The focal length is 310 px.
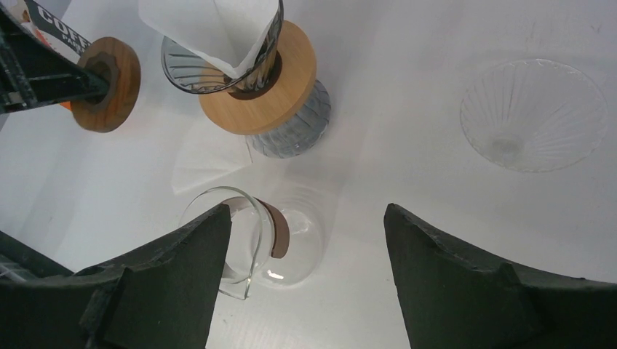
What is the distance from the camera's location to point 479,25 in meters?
0.35

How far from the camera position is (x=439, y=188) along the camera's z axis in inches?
12.43

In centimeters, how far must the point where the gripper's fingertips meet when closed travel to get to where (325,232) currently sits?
19.6

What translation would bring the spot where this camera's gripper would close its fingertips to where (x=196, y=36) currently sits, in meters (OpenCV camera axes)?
(-0.092, -0.129, 0.105)

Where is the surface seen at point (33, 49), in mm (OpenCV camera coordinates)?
(-254, -114, 284)

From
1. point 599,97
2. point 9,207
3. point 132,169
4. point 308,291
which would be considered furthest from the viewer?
point 9,207

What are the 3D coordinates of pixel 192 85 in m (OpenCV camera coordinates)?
(-0.092, -0.069, 0.243)

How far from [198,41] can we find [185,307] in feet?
0.74

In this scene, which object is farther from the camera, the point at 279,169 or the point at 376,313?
the point at 279,169

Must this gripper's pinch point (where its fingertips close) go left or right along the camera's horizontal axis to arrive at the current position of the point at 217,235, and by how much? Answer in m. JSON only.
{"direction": "left", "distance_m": 0.036}

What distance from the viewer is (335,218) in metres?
0.34

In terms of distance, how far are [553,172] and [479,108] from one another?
98mm

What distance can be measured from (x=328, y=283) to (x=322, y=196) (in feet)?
0.30

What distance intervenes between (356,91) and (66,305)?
1.182 ft

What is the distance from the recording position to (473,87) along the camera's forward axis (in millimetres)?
259

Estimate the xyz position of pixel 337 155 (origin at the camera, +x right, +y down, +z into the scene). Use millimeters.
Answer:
(30, -21, 359)

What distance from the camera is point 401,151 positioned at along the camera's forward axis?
33.8 centimetres

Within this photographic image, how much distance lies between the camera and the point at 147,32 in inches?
20.67

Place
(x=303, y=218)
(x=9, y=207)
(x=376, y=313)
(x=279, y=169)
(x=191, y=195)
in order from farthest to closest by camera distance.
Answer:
(x=9, y=207) → (x=191, y=195) → (x=279, y=169) → (x=303, y=218) → (x=376, y=313)

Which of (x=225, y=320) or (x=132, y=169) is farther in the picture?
(x=132, y=169)

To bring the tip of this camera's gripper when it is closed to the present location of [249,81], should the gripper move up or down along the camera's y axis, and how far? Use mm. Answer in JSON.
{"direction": "up", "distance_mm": 91}

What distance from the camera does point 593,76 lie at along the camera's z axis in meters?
0.30

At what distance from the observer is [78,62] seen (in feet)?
1.12

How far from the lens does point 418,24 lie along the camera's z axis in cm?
37.5

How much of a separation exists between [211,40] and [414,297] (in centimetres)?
25.5

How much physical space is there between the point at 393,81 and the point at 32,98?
35.6 cm

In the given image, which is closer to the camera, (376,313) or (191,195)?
(376,313)
